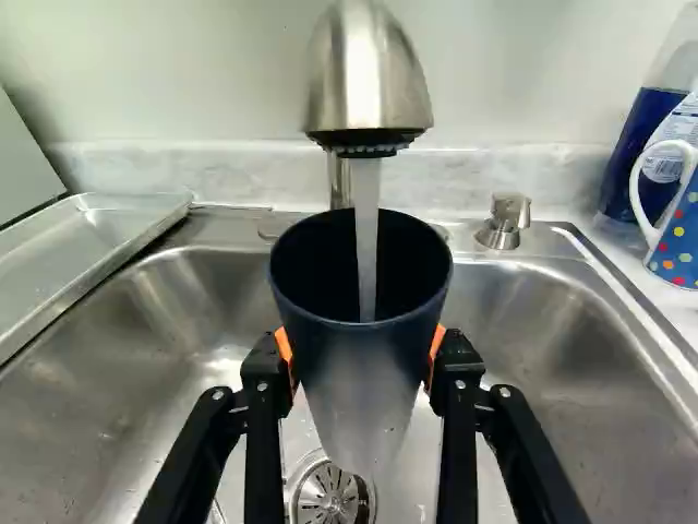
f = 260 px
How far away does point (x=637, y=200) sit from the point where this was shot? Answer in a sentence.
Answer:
The distance between the lens and point (x=637, y=200) is 276 millimetres.
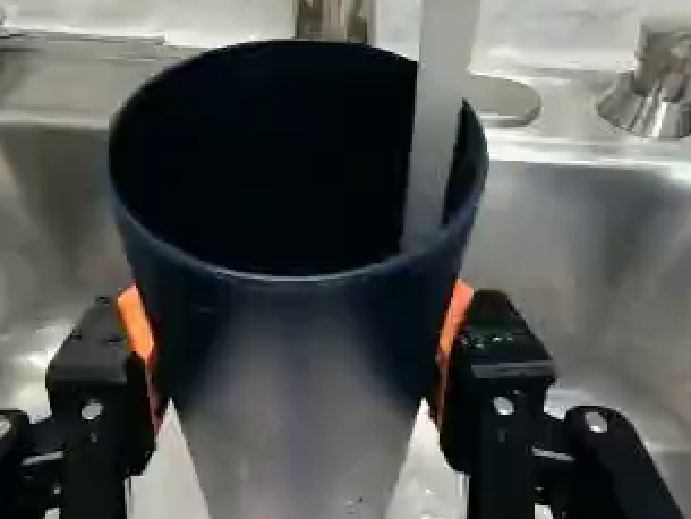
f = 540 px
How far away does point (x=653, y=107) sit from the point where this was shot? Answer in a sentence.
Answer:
The distance between the lens and point (x=653, y=107) is 321 millimetres.
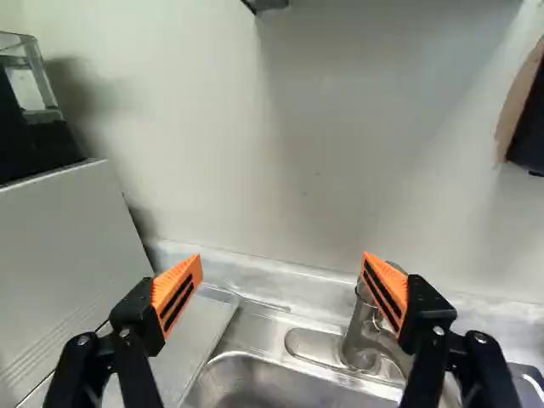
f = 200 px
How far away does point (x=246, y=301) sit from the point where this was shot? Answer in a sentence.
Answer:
The distance between the lens and point (x=246, y=301) is 467 millimetres.
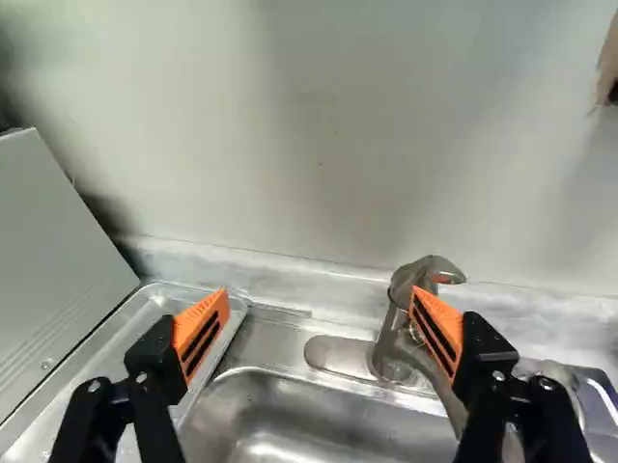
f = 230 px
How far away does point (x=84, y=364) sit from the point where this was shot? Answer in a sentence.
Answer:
The distance between the lens and point (x=84, y=364) is 353 millimetres.
